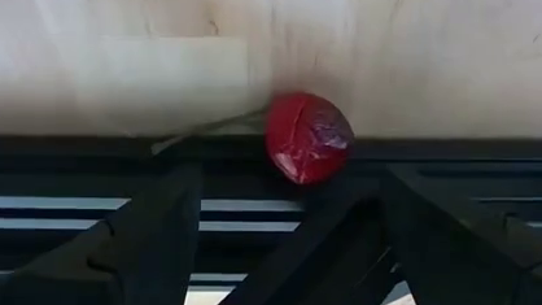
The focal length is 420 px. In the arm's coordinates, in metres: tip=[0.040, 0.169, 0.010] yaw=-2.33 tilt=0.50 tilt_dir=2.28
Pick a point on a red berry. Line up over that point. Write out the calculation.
Red berry: at (307, 136)
Going straight down, the gripper lands at: (302, 181)
Offset right in the image ≈ 0.000 m
Offset up in the image ≈ 0.013 m
Image right, in the arm's axes = (cos(yaw), sin(yaw)) = (cos(-2.33), sin(-2.33)) = (-0.688, -0.725)
Image up, in the arm's axes = (-sin(yaw), cos(yaw)) = (0.725, -0.688)
Move = offset right × image right + offset up × image up = 0.000 × (-0.688, -0.725) + 0.013 × (0.725, -0.688) = (0.009, -0.009) m
Goal = tip + move = (0.040, 0.169) + (0.009, -0.009) = (0.049, 0.160) m
Distance to move = √(0.009² + (-0.009)²) = 0.013 m
Already lined up (within 0.02 m)? 0.013 < 0.02, so yes
